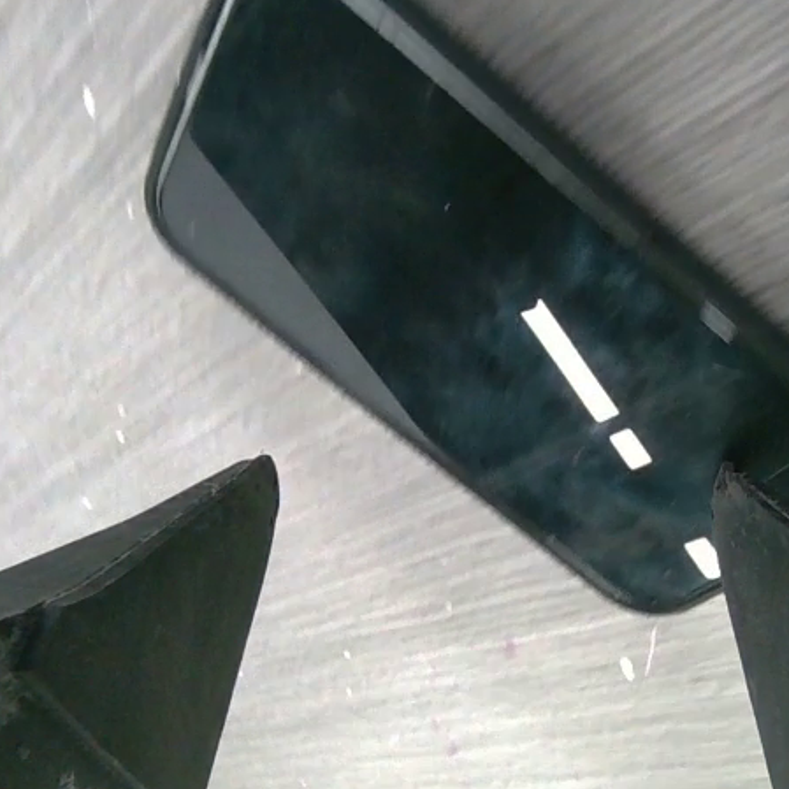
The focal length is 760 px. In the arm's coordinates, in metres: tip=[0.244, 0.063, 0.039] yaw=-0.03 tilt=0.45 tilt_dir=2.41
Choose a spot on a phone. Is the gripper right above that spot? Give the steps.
Phone: pixel (373, 195)
Spot straight below the gripper: (524, 426)
Offset right in the picture ~ -0.030 m
Offset up in the picture ~ 0.048 m
Picture right, in the arm's axes = (cos(yaw), sin(yaw)) = (cos(-0.03), sin(-0.03)) = (1.000, -0.030)
Picture up, in the arm's axes = (-sin(yaw), cos(yaw)) = (0.030, 1.000)
Move = offset right * picture right + offset up * picture up = -0.030 * (1.000, -0.030) + 0.048 * (0.030, 1.000) = (-0.029, 0.049) m
New position = tip + move = (0.244, 0.063) + (-0.029, 0.049) = (0.215, 0.112) m
Distance to move = sqrt((-0.029)**2 + 0.049**2) = 0.057 m
Lined up (within 0.02 m)? 0.057 >= 0.02, so no
